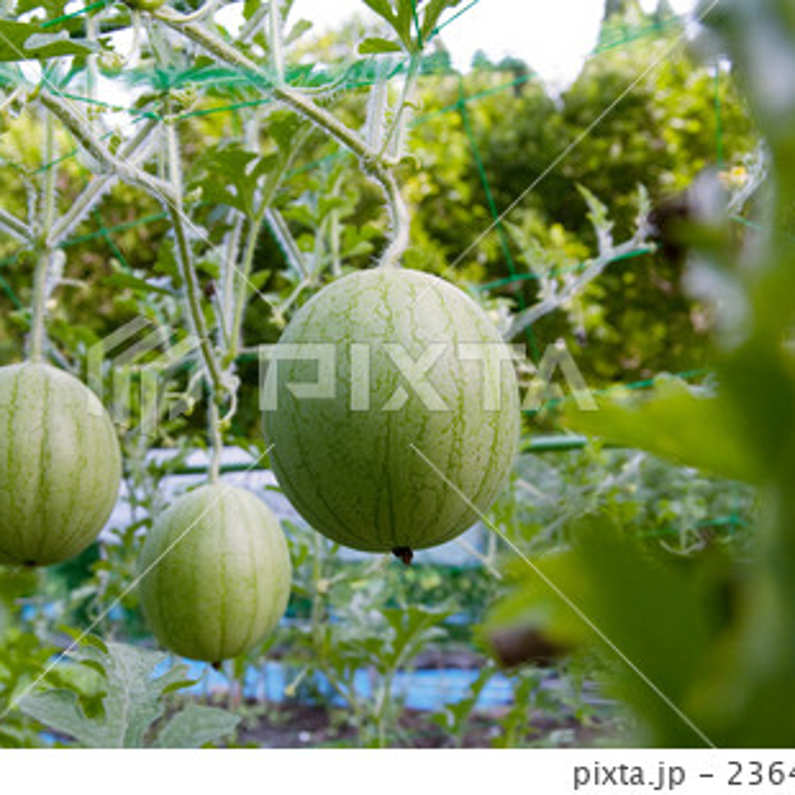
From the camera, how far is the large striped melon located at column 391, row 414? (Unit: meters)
0.751
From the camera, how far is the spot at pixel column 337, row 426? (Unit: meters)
0.758
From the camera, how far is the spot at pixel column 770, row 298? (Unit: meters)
0.322
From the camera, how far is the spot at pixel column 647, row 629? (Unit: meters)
0.346
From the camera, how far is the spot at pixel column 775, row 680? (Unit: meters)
0.325
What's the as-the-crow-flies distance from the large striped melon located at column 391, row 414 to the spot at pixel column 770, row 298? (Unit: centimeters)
43.7
